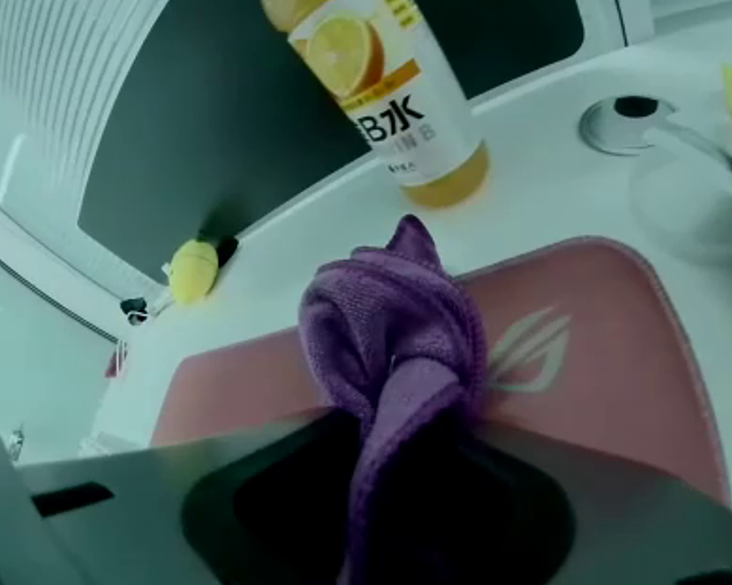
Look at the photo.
Query: Compare pixel (x=475, y=284) with the purple cloth at (x=394, y=365): which one is closer to the camera?
A: pixel (x=475, y=284)
B: the purple cloth at (x=394, y=365)
Result: B
Query: Which object lies further away from the lens, pixel (x=396, y=119) or pixel (x=187, y=55)?
A: pixel (x=187, y=55)
B: pixel (x=396, y=119)
Result: A
Query: Compute the norm of the vector from the purple cloth at (x=394, y=365) to pixel (x=198, y=111).
A: 312 millimeters
B: 1308 millimeters
C: 638 millimeters
D: 152 millimeters
Result: A
Query: Say how far pixel (x=544, y=427) is from pixel (x=187, y=55).
A: 53 millimeters
B: 101 millimeters
C: 191 millimeters
D: 364 millimeters
Result: D
Query: farther from camera: pixel (x=411, y=328) or pixel (x=584, y=173)?
A: pixel (x=411, y=328)
B: pixel (x=584, y=173)
Result: B
Query: What's the distance from my viewpoint to pixel (x=544, y=427)?
A: 125 millimeters
B: 186 millimeters
C: 83 millimeters
D: 278 millimeters
Result: C
Query: Work out how far pixel (x=198, y=111) is from the camera's viewpoint.
A: 239 millimeters
B: 484 millimeters
Result: A
Query: I'm wondering how far pixel (x=584, y=173) is from pixel (x=396, y=119).
A: 105 millimeters
B: 59 millimeters
Result: A
